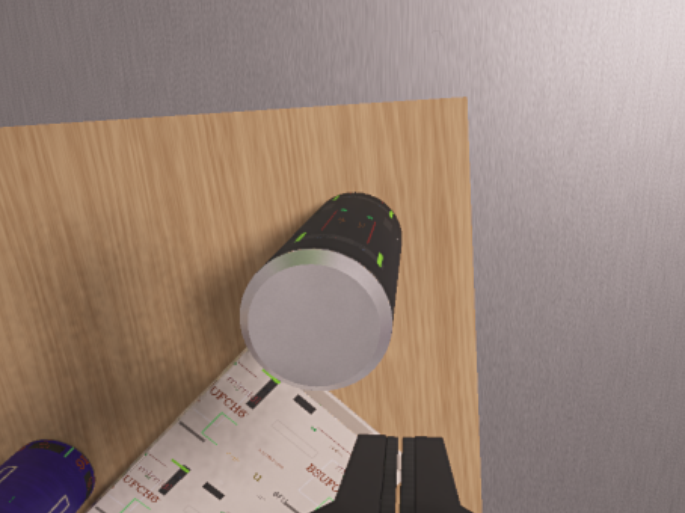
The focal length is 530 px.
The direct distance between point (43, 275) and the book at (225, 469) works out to 15.9 cm.
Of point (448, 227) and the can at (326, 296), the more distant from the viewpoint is point (448, 227).
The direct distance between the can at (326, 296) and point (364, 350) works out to 2.3 cm.
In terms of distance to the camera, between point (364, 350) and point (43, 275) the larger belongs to point (43, 275).
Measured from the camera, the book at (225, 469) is 34.3 cm away.
